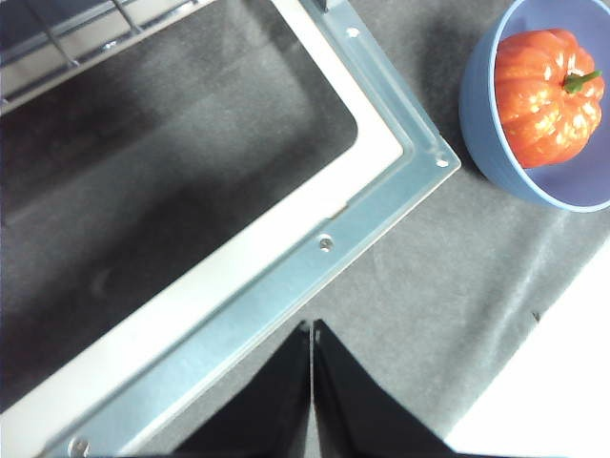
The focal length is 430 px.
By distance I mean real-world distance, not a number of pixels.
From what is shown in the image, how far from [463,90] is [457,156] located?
0.045 m

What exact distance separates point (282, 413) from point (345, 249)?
13.2 centimetres

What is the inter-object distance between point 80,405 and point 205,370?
1.89 inches

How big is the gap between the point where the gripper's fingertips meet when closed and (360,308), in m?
0.135

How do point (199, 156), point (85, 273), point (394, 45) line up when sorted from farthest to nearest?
point (394, 45) → point (199, 156) → point (85, 273)

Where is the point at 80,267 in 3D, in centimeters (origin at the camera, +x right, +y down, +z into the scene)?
(-11.0, 1.8, 20.7)

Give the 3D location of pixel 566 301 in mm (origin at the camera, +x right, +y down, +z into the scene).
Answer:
(191, 54, 327)

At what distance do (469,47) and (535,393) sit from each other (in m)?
0.249

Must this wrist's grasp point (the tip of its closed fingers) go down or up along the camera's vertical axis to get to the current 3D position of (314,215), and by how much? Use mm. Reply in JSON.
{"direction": "up", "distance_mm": 34}

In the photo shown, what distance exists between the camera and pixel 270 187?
24.4cm

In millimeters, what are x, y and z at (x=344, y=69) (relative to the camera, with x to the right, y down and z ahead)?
(17, -86, 233)

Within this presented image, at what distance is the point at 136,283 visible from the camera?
0.216 meters

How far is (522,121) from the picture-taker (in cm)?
25.0

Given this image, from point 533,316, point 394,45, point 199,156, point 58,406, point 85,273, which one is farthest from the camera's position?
point 533,316

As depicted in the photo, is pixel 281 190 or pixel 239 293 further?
pixel 281 190

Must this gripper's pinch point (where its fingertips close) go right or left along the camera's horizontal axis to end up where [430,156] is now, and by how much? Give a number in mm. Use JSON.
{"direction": "right", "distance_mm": 62}

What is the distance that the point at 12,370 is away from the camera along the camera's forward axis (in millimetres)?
195

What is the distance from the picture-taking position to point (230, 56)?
23.9cm

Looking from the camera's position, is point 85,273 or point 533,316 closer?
point 85,273

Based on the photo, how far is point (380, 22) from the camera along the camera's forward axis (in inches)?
10.87

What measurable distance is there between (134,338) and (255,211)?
0.093 m

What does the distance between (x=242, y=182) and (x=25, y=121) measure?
10.4 centimetres

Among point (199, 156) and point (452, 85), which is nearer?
point (199, 156)

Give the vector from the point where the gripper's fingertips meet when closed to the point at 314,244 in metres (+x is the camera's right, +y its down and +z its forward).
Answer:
(0.001, -0.020, 0.071)

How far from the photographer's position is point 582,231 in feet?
1.108

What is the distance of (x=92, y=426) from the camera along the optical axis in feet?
0.552

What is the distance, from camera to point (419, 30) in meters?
0.288
